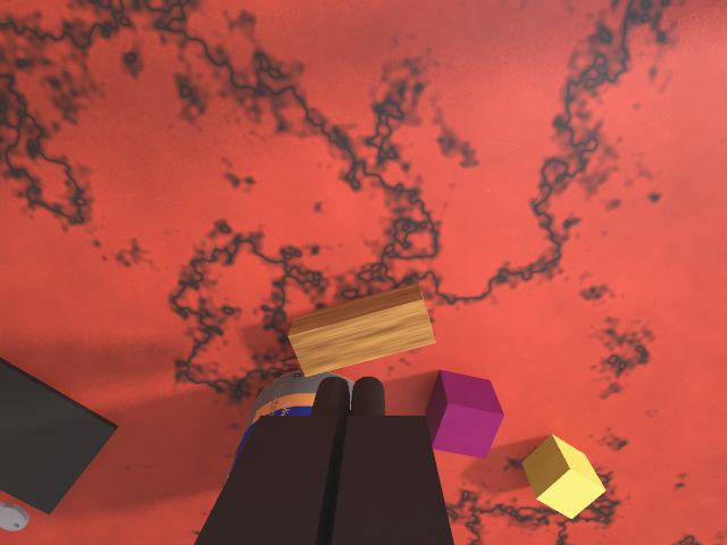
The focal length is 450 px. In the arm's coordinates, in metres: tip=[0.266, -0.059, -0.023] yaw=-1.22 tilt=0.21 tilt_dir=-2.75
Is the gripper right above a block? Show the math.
Block: pixel (361, 329)
Spot straight below the gripper: (355, 336)
Gap right in the image ≈ 0.003 m
Gap up in the image ≈ 0.004 m
Image right, in the arm's axes = (cos(yaw), sin(yaw)) = (cos(-1.22), sin(-1.22)) = (0.344, -0.939)
Image up, in the arm's axes = (-sin(yaw), cos(yaw)) = (0.939, 0.344)
Move = gap right · image right + gap up · image up = 0.003 · (0.344, -0.939) + 0.004 · (0.939, 0.344) = (0.005, -0.001) m
New position = tip + move = (0.266, -0.059) + (0.005, -0.001) = (0.271, -0.060) m
Distance to move = √(0.005² + (-0.001)²) = 0.005 m
Lined up (within 0.02 m)? 0.005 < 0.02, so yes
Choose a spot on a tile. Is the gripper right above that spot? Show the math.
Tile: pixel (43, 438)
Spot straight below the gripper: (355, 336)
Gap right in the image ≈ -0.191 m
Gap up in the image ≈ -0.078 m
Image right, in the arm's axes = (cos(yaw), sin(yaw)) = (cos(-1.22), sin(-1.22)) = (0.344, -0.939)
Image up, in the arm's axes = (-sin(yaw), cos(yaw)) = (0.939, 0.344)
Move = gap right · image right + gap up · image up = -0.191 · (0.344, -0.939) + (-0.078) · (0.939, 0.344) = (-0.139, 0.153) m
New position = tip + move = (0.266, -0.059) + (-0.139, 0.153) = (0.127, 0.094) m
Distance to move = √((-0.139)² + 0.153²) = 0.207 m
Lined up (within 0.02 m)? 0.207 ≥ 0.02, so no
